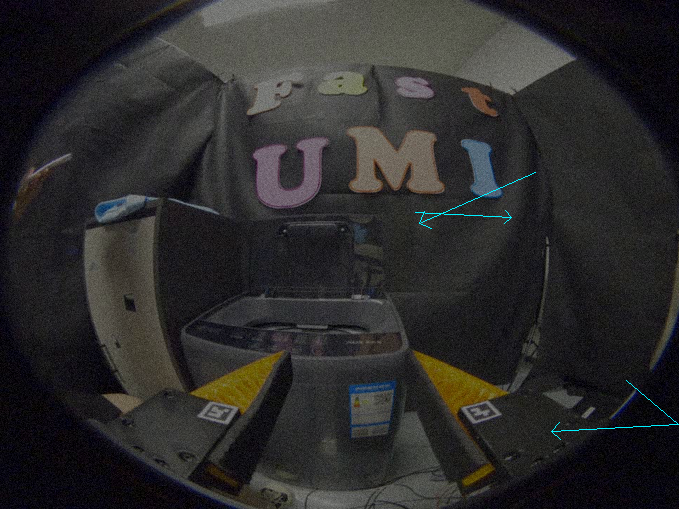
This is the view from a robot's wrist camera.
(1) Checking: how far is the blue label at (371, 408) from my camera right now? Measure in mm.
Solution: 215 millimeters
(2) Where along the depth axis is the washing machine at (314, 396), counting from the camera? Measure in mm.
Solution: 217 millimeters
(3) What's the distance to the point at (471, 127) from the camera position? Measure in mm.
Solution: 704 millimeters
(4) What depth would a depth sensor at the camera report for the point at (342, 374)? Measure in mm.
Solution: 219 millimeters
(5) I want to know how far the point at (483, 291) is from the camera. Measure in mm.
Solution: 712 millimeters
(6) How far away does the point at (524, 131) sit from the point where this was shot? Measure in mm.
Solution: 675 millimeters
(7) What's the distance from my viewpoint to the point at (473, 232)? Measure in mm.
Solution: 717 millimeters
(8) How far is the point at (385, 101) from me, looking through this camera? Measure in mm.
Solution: 737 millimeters
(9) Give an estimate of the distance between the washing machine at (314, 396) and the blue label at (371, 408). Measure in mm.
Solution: 72 millimeters
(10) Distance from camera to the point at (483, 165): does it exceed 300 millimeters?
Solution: yes
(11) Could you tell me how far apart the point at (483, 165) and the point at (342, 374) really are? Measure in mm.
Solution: 913 millimeters
